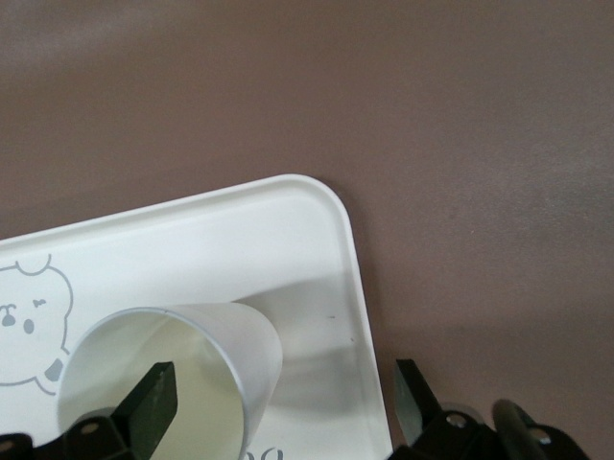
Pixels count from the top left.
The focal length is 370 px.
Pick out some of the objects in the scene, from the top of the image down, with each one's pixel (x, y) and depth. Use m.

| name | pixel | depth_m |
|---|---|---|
| white tray | [281, 246] | 0.209 |
| white cup | [226, 357] | 0.132 |

